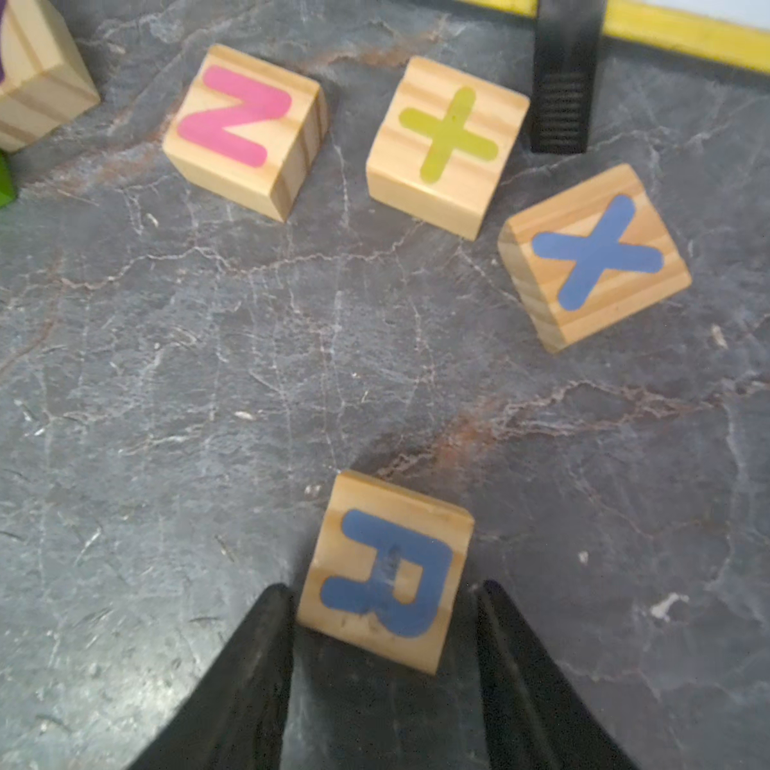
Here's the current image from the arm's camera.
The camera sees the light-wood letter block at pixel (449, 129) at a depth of 3.9 in.
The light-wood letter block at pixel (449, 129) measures 1.1 in across.
